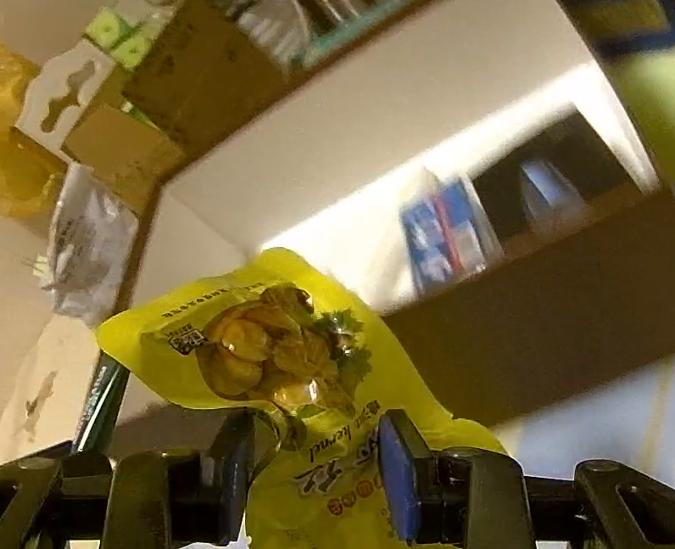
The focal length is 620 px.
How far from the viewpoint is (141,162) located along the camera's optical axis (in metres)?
1.190

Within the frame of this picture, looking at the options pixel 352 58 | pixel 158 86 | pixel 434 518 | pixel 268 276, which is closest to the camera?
pixel 434 518

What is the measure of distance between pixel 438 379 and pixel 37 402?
1403mm

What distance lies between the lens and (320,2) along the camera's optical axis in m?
1.541

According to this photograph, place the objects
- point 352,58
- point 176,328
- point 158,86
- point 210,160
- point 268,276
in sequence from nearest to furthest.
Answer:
1. point 176,328
2. point 268,276
3. point 352,58
4. point 210,160
5. point 158,86

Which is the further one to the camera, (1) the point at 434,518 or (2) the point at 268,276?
(2) the point at 268,276

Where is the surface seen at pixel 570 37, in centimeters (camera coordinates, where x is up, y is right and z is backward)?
(16.0, 15.9, -39.0)

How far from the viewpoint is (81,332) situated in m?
1.457

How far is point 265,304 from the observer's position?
5.62 inches

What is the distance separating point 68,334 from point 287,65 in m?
0.865

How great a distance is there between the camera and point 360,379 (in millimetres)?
144

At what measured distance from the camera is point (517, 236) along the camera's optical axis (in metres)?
0.312

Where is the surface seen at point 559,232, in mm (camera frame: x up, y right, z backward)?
(14, 75, -205)

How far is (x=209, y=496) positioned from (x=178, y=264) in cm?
40.3

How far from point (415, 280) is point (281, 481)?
24.5cm

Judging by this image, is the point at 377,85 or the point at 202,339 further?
the point at 377,85

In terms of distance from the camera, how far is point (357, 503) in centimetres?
13.3

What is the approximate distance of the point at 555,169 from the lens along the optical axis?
318 millimetres

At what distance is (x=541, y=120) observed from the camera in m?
0.412

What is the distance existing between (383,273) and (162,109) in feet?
2.751

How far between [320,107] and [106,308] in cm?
86.0

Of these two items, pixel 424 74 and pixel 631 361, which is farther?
pixel 424 74

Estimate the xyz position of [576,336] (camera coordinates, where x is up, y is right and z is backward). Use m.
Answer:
(-0.025, 0.098, -0.247)
